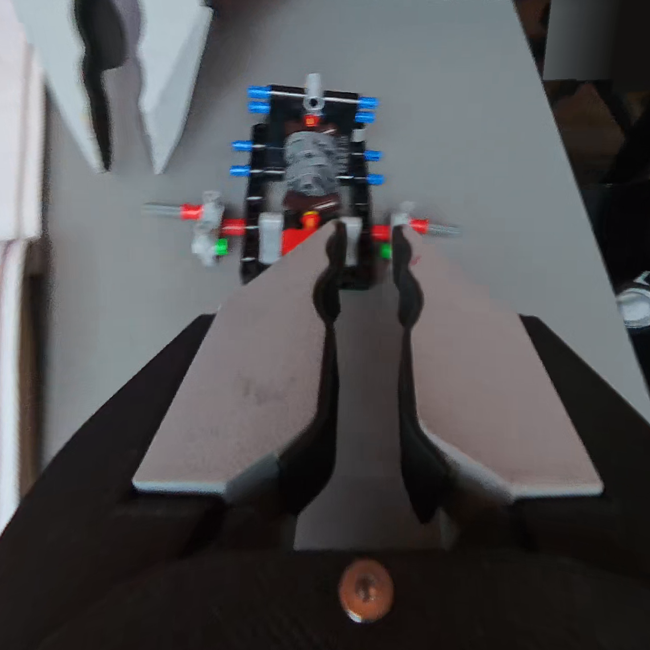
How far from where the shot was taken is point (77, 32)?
0.531 feet

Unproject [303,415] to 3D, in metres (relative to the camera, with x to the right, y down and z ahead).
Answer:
(-0.003, 0.014, 0.077)

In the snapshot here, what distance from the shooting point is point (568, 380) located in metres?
0.078

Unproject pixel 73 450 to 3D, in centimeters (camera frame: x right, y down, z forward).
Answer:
(-3.7, 1.8, 7.5)

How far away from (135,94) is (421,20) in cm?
18.6

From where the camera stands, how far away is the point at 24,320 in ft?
0.565

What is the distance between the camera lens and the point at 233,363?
8.7 centimetres

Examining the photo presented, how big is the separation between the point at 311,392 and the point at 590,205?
1.259 ft

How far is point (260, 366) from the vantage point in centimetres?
8.6

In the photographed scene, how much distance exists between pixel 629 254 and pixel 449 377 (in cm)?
29.7

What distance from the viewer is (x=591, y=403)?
7.4 cm

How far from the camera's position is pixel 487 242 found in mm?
218

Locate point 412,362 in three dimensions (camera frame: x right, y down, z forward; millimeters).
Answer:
(16, 7, 84)

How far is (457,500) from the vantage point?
0.235ft

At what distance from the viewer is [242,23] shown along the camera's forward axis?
0.257m
